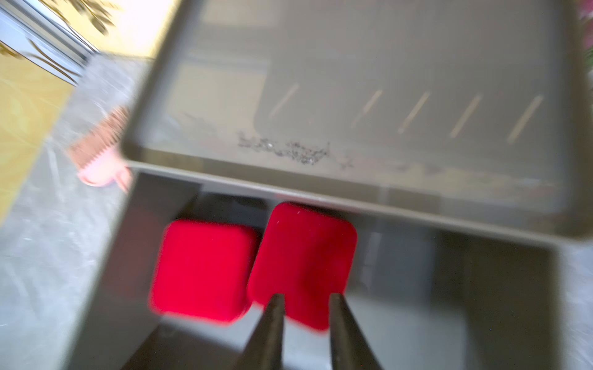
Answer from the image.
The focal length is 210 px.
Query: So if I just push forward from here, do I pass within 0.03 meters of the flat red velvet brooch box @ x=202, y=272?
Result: No.
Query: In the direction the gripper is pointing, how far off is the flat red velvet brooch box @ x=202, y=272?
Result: 0.026 meters.
